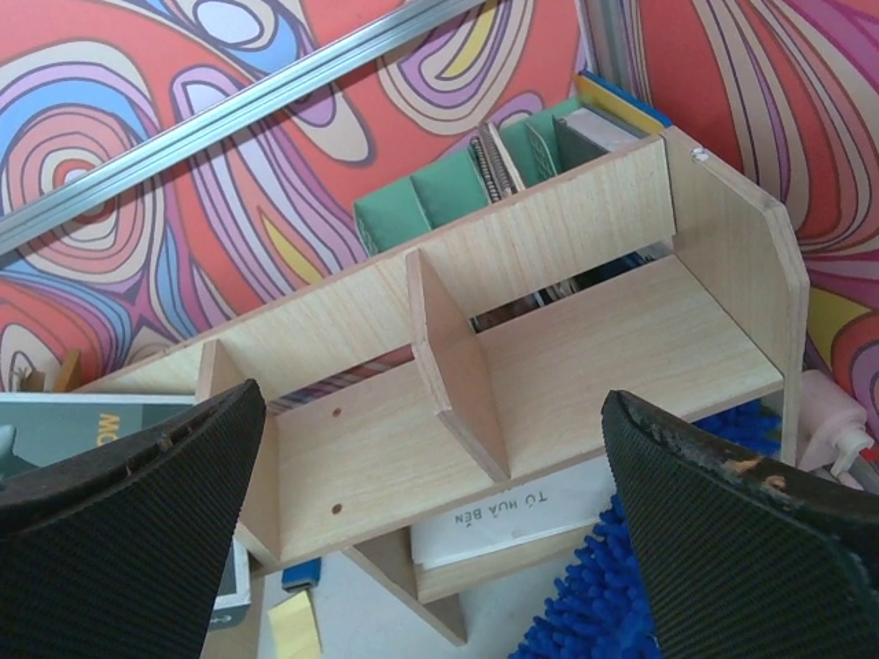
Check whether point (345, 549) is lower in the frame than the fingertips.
yes
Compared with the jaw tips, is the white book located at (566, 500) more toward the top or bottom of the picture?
bottom
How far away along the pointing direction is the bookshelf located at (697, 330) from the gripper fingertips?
17.0 centimetres
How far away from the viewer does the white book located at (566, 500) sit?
45.8 centimetres
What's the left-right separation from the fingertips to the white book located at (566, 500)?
10.9 centimetres right
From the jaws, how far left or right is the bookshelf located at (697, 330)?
18.5 centimetres right
